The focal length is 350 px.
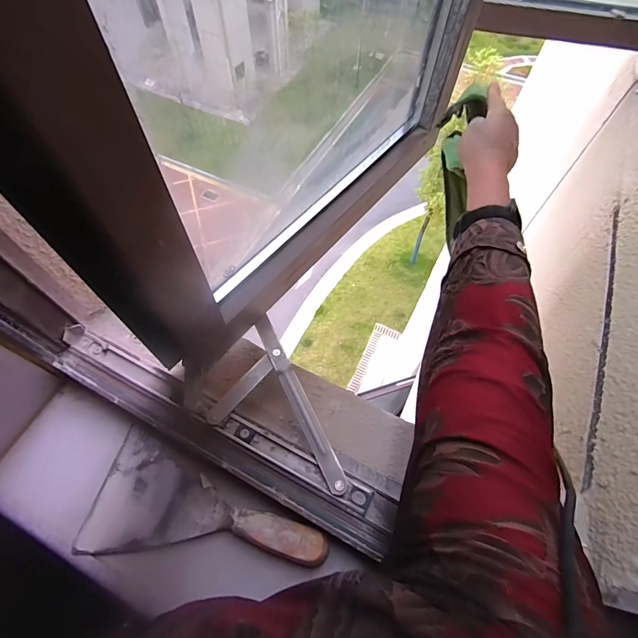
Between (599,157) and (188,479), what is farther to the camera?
(599,157)

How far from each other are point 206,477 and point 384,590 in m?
0.21

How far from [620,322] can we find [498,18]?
747 mm

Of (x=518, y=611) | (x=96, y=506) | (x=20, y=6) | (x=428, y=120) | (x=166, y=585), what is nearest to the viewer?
(x=20, y=6)

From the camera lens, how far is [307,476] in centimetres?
32.4

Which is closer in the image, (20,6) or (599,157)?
(20,6)

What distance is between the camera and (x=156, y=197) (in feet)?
0.64

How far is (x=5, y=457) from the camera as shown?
13.64 inches

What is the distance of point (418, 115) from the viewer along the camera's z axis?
1.640ft

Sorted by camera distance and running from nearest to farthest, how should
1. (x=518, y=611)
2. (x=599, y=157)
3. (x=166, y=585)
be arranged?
(x=518, y=611), (x=166, y=585), (x=599, y=157)

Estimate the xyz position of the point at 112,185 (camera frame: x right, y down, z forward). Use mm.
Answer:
(-102, -66, 174)

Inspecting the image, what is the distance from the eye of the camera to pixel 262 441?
33.8 centimetres

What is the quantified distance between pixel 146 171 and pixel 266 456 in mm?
258

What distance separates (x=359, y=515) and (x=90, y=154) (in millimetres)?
321

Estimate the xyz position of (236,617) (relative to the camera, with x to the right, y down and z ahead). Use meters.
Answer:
(-0.051, 0.186, 0.218)

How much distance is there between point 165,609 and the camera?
283mm

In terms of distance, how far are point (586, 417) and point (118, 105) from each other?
0.52 m

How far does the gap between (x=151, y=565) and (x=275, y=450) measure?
13.7 centimetres

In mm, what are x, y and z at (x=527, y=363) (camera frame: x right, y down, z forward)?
(155, 33, 260)

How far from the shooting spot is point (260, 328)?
1.284ft

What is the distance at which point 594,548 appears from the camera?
1.035ft

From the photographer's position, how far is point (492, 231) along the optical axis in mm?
343
